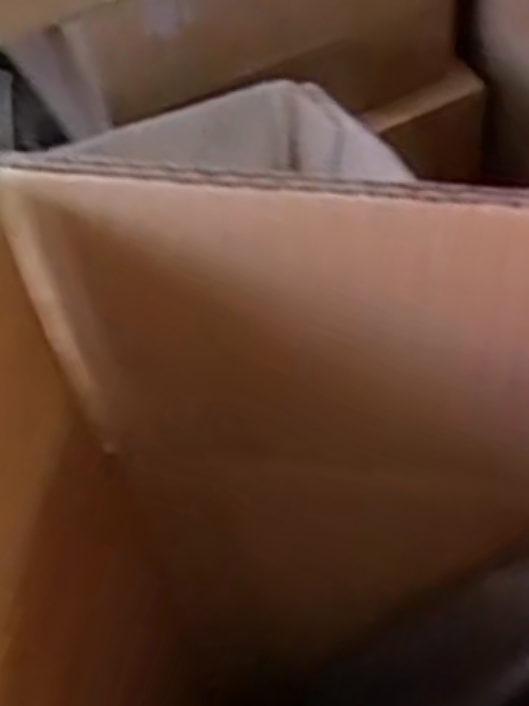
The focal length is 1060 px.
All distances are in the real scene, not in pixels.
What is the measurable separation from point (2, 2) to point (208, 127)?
12.3cm

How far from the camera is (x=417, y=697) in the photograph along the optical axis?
0.312 meters

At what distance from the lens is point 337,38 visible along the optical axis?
0.629 m

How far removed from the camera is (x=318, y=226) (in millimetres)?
193

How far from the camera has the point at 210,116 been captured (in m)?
0.585

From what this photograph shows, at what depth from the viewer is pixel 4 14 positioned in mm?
555

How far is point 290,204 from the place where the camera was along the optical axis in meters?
0.190

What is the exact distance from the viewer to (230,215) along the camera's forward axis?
0.194 meters

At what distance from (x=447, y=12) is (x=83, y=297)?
490mm

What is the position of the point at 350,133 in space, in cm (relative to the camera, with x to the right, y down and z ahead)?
(4.8, -12.1, 57.6)

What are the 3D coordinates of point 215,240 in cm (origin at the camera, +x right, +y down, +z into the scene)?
(-0.9, -2.1, 20.0)

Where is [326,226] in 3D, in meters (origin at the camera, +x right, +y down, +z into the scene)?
(0.012, -0.023, 0.193)

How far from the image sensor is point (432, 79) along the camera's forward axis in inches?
26.40

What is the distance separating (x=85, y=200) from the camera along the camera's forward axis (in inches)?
7.75
